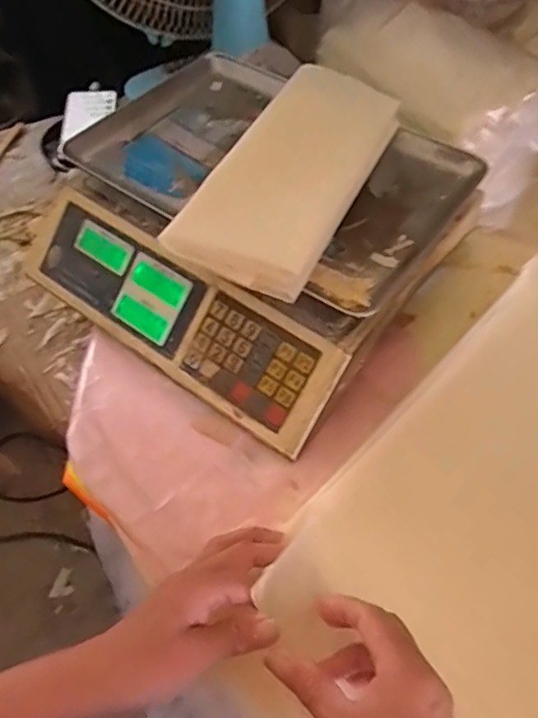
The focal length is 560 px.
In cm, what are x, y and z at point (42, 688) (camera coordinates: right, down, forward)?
(-12.4, 18.1, 30.5)

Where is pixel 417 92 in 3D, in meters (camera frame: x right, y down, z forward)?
(0.159, -0.286, 0.597)

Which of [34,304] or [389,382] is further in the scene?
[34,304]

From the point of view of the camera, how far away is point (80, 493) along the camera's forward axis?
0.428 meters

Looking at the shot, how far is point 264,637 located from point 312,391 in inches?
7.21

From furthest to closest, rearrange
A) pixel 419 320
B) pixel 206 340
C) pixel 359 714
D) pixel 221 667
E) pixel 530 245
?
pixel 530 245, pixel 419 320, pixel 206 340, pixel 221 667, pixel 359 714

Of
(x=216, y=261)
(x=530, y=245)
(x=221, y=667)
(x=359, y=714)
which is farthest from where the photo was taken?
(x=530, y=245)

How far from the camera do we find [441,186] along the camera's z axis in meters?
0.515

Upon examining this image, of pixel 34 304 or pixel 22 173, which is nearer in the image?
pixel 34 304

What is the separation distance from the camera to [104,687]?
30.8 centimetres

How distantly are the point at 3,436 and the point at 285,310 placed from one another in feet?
2.677

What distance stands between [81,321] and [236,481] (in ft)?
0.928

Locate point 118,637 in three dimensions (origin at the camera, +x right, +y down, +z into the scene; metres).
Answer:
(-0.086, 0.160, 0.320)

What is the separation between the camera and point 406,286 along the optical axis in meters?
0.471

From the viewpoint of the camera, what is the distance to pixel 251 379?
463 millimetres

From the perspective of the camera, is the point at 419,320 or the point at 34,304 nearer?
the point at 419,320

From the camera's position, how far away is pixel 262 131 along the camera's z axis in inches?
19.45

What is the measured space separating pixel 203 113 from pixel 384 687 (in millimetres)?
536

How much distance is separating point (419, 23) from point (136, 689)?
2.148 ft

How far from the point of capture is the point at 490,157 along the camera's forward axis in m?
0.574

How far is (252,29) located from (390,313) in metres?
0.470

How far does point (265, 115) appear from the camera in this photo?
507 millimetres

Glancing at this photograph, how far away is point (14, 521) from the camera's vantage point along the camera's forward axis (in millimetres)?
992
